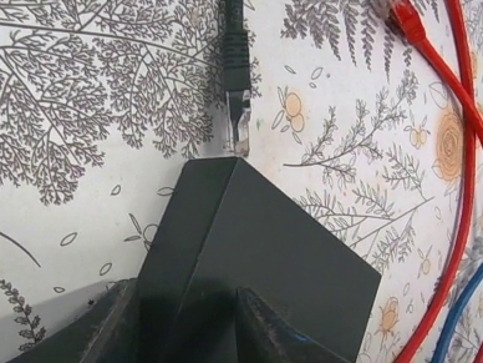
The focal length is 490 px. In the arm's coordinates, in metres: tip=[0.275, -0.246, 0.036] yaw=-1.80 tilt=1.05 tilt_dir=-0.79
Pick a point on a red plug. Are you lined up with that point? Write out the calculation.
Red plug: pixel (398, 11)
Spot straight below the gripper: (187, 296)
Error right in the picture ≈ 0.138 m
Error up in the picture ≈ 0.123 m
Picture right, in the arm's axes = (cos(yaw), sin(yaw)) = (cos(-1.80), sin(-1.80)) = (-0.227, -0.974)
Picture up, in the arm's axes = (-sin(yaw), cos(yaw)) = (0.974, -0.227)
Move = error right * picture right + error up * picture up = 0.138 * (-0.227, -0.974) + 0.123 * (0.974, -0.227) = (0.088, -0.162) m
Goal = tip + move = (0.275, -0.246) + (0.088, -0.162) = (0.363, -0.408) m
Distance to move = sqrt(0.088^2 + (-0.162)^2) = 0.184 m
Lined up (within 0.02 m)? 0.184 >= 0.02, so no
